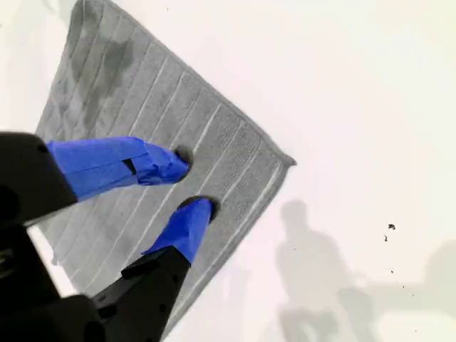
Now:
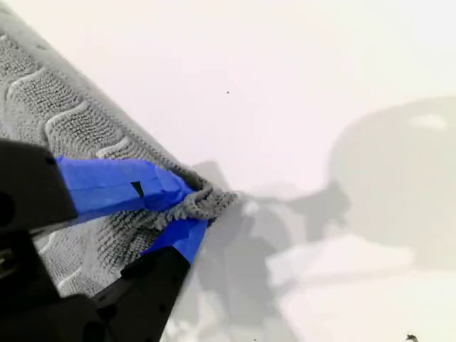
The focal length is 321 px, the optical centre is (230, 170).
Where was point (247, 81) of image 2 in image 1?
[312, 110]
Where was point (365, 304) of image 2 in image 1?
[382, 252]
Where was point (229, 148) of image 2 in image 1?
[298, 148]
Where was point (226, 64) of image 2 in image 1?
[301, 102]
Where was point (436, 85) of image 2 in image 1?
[412, 108]
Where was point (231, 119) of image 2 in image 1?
[301, 131]
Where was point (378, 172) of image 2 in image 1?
[385, 157]
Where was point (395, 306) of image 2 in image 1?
[403, 252]
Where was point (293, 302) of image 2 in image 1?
[334, 255]
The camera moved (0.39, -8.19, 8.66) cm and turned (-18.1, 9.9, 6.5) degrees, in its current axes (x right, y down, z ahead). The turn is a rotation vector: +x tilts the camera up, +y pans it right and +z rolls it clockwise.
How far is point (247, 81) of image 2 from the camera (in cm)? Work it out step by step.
In image 1: (312, 110)
Lens distortion: small
With the camera's turn undone = (312, 110) rotated by (18.1, -9.9, -6.5) degrees = (247, -9)
Parallax in y = -9 - 81 = -90 px
Pixels from centre = -9 - 170 = -179 px
Depth = (focal length * move down - pixels from centre * move ahead) / parallax = (321 * (-8.19) - (-179) * 8.66) / (-90) = (-2628.99 - (-1550.14)) / (-90) = -1078.85 / (-90) = 12.0 cm
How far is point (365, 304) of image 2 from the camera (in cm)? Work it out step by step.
In image 1: (382, 252)
Lens distortion: small
With the camera's turn undone = (382, 252) rotated by (18.1, -9.9, -6.5) degrees = (318, 134)
Parallax in y = 134 - 304 = -170 px
Pixels from centre = 134 - 170 = -36 px
Depth = (focal length * move down - pixels from centre * move ahead) / parallax = (321 * (-8.19) - (-36) * 8.66) / (-170) = (-2628.99 - (-311.76)) / (-170) = -2317.23 / (-170) = 13.6 cm
